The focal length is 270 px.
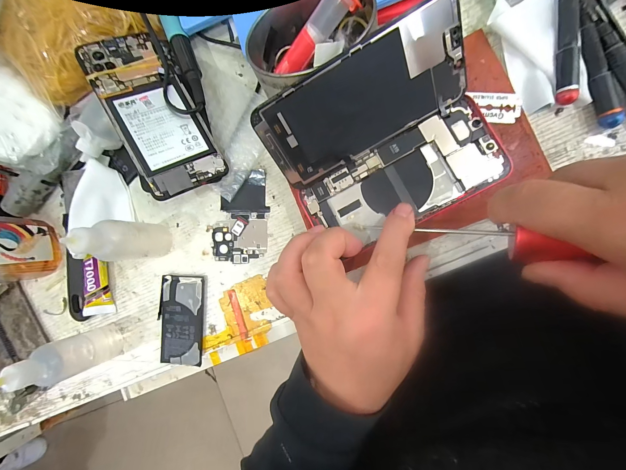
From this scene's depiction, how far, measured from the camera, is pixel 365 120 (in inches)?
7.76

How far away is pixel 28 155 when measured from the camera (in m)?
0.270

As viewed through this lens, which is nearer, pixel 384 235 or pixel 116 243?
pixel 384 235

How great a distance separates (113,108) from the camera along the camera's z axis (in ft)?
0.783

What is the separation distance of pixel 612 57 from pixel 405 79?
0.180m

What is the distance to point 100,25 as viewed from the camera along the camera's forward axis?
24.6 centimetres

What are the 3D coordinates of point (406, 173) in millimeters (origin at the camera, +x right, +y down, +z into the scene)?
(72, -47, 210)

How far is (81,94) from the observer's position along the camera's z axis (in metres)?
0.281

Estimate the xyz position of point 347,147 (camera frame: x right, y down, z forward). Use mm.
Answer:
(26, -66, 206)

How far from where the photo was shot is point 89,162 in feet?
0.898

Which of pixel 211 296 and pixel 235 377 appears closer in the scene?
pixel 211 296

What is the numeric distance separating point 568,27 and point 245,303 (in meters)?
0.354

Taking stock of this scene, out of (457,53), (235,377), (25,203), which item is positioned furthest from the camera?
(235,377)

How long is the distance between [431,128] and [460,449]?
9.84 inches

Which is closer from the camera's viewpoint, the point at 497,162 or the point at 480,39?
the point at 497,162

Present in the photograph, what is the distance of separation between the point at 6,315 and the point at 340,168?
15.99 inches

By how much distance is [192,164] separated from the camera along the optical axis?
0.825 feet

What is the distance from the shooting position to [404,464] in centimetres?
21.8

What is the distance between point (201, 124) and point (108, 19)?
120mm

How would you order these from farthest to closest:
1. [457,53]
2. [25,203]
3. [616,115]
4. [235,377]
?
[235,377] → [25,203] → [616,115] → [457,53]

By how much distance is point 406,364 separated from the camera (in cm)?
19.8

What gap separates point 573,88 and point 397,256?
0.647 ft

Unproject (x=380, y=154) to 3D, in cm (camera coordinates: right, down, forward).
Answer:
(5.2, -6.2, 21.0)
